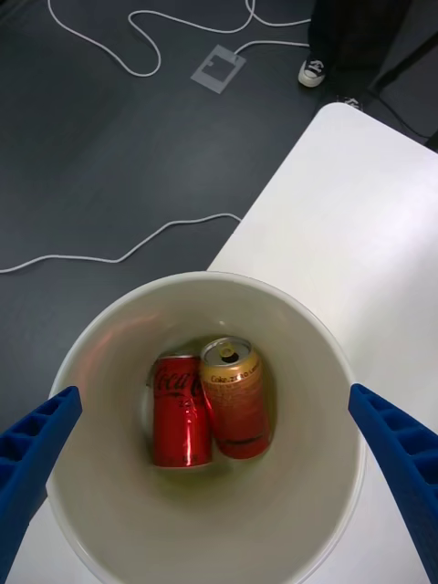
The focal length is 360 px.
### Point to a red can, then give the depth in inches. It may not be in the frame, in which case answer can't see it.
<181, 422>, 15.1 inches

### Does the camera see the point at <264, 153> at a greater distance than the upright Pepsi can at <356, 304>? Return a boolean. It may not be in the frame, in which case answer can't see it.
can't see it

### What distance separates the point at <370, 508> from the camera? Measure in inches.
around 17.0 inches

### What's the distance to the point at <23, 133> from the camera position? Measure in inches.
around 57.7 inches

